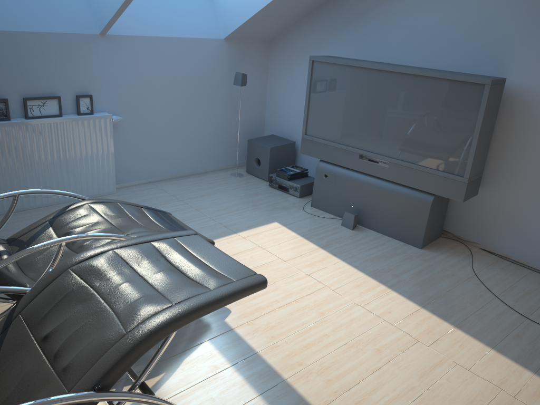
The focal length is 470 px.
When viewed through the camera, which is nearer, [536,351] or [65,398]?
[65,398]

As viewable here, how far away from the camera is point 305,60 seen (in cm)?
519

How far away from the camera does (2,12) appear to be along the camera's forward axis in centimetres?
376

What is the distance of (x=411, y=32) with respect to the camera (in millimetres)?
4190

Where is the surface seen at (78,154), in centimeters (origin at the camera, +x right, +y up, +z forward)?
(-177, 45, 432)

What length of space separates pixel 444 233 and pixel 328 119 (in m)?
1.51

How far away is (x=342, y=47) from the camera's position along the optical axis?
478cm

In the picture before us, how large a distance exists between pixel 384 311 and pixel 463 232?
1537 millimetres

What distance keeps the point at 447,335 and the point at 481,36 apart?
239 centimetres

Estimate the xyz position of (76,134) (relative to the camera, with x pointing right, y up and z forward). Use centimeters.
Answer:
(-176, 62, 425)

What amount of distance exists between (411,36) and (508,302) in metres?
2.41

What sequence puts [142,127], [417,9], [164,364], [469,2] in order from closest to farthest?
[164,364] → [469,2] → [417,9] → [142,127]

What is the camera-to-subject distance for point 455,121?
3613 millimetres

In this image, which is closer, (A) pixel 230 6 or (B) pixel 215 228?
(B) pixel 215 228

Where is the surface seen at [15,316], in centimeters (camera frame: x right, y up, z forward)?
(-105, -47, 193)

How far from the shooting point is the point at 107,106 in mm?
4493

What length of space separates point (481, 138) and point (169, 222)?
95.2 inches

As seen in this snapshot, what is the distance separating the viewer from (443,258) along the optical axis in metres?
3.87

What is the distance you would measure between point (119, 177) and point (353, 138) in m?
2.39

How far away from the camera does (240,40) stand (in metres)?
5.26

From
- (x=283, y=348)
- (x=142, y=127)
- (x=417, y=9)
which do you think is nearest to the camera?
(x=283, y=348)

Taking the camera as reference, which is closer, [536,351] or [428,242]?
[536,351]

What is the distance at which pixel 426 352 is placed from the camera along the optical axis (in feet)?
8.92
